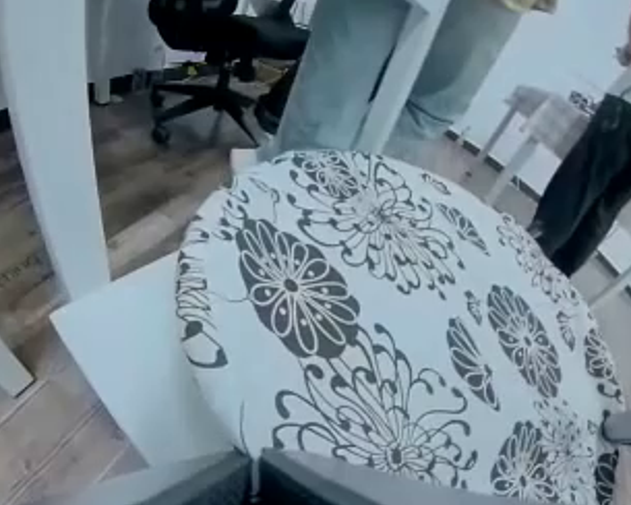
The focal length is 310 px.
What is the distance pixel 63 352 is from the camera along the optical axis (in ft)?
1.483

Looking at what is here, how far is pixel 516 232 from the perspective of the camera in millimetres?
335

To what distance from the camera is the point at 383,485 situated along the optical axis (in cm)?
7.1

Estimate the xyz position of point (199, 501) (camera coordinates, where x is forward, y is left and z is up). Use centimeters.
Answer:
(5.9, 2.7, -6.3)

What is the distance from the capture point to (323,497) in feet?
0.211

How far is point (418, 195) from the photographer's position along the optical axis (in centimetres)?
28.6

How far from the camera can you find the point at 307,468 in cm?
8.0

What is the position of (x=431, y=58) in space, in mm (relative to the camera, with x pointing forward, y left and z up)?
(517, -208, 338)

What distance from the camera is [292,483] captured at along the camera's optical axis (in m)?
0.073

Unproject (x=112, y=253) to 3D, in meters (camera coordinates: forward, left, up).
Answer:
(0.651, 0.481, 0.011)

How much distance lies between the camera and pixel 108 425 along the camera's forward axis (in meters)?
0.411

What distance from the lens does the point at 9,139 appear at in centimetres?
76.2
